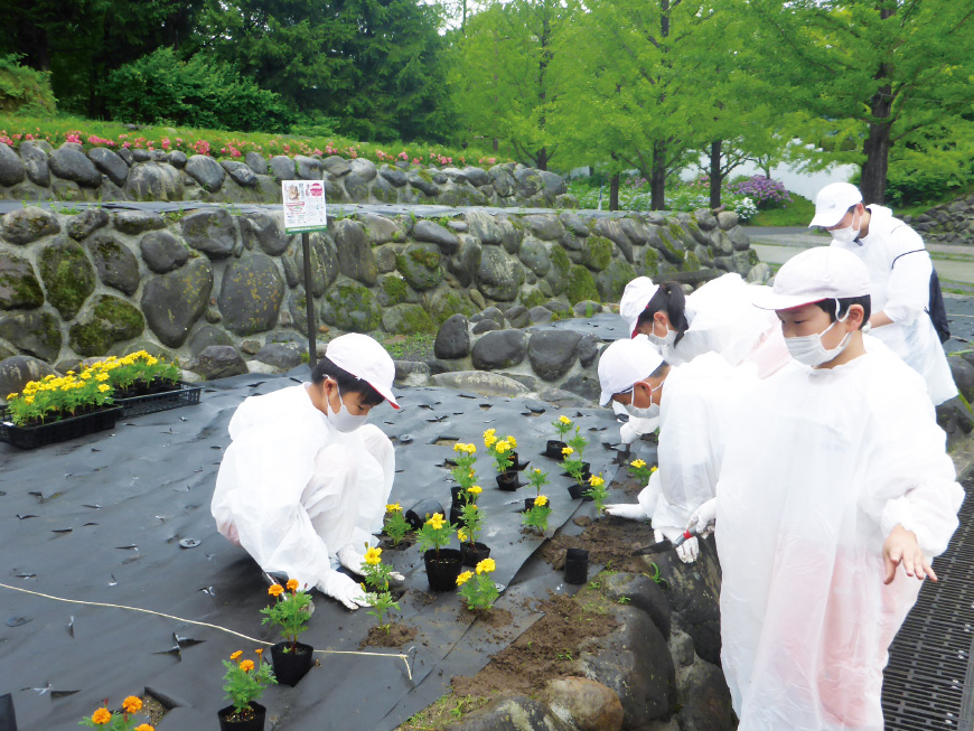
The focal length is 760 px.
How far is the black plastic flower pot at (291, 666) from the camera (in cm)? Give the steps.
Edges: (290, 641), (290, 686)
Real size ≈ 15.1 cm
Size in pixels = 686 − 641 = 45 px
Distance = focal length × real size / size in pixels = 760 × 15.1 / 45 = 255.0 cm
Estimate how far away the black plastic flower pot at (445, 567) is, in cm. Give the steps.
Edges: (444, 547), (444, 591)
Real size ≈ 18.3 cm
Size in pixels = 591 − 547 = 44 px
Distance = focal length × real size / size in pixels = 760 × 18.3 / 44 = 316.1 cm
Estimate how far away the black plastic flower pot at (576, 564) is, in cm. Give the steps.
Edges: (577, 548), (575, 584)
Real size ≈ 15.9 cm
Size in pixels = √((577 − 575)² + (584 − 548)²) = 36 px
Distance = focal length × real size / size in pixels = 760 × 15.9 / 36 = 335.7 cm
